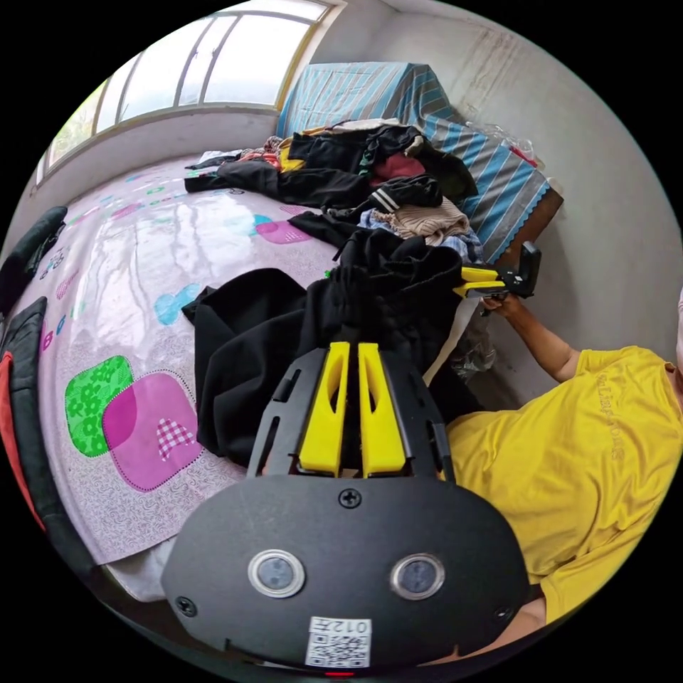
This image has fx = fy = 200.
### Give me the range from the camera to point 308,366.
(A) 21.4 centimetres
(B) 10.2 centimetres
B

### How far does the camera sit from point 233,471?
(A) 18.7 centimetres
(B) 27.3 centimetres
A

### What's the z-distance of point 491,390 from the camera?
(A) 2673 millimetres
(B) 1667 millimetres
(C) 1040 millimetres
B

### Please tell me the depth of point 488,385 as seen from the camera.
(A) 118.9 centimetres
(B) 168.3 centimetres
B

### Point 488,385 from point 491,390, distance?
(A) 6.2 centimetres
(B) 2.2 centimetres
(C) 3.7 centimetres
A

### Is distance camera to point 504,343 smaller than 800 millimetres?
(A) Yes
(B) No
B

